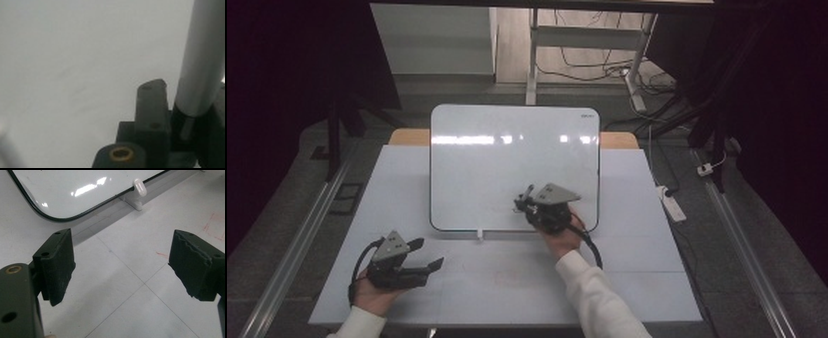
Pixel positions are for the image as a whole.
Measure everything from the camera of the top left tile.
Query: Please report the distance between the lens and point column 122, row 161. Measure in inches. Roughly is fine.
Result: around 3 inches
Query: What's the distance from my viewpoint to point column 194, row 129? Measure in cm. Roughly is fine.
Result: around 9 centimetres
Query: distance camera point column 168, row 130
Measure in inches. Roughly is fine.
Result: around 3 inches
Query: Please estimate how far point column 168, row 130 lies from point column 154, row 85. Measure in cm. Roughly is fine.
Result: around 3 centimetres
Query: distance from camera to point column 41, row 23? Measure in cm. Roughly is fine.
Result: around 20 centimetres
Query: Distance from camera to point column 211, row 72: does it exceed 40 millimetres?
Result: yes
